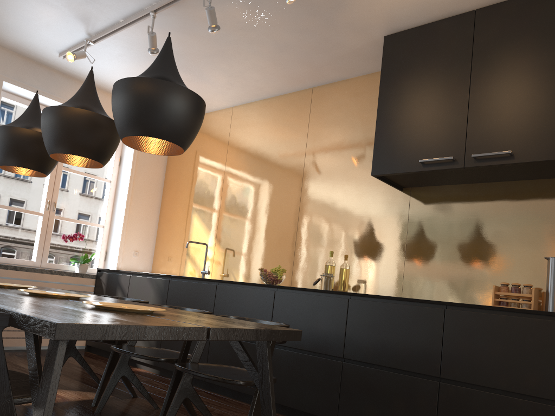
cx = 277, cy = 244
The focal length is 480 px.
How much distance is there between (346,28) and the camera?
3479 millimetres

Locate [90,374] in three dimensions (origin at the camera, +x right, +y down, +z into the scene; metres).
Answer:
(-1.38, 0.96, 3.53)

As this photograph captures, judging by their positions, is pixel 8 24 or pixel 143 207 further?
pixel 143 207

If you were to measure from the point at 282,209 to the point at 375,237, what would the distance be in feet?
3.42

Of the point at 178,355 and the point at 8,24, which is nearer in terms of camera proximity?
the point at 178,355

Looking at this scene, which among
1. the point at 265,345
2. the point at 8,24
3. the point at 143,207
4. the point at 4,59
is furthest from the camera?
the point at 143,207

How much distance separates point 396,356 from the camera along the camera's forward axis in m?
2.83

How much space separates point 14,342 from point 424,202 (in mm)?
3922

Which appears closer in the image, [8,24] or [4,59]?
[8,24]

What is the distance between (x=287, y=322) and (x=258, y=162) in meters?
2.01

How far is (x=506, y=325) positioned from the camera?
2.47m

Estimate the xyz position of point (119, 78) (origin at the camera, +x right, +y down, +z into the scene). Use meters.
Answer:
(-1.59, -1.66, 4.82)

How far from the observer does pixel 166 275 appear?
435 cm

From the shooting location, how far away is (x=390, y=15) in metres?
3.26

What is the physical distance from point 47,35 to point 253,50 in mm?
1786

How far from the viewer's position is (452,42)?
315 cm

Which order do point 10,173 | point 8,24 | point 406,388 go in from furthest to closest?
1. point 10,173
2. point 8,24
3. point 406,388

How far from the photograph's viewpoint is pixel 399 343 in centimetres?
283

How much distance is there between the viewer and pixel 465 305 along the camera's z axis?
8.58 feet

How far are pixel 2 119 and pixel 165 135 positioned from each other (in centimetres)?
5291

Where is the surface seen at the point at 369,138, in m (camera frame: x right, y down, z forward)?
(0.77, -0.88, 4.01)

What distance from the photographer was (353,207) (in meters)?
4.01

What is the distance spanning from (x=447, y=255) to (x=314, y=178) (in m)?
1.43
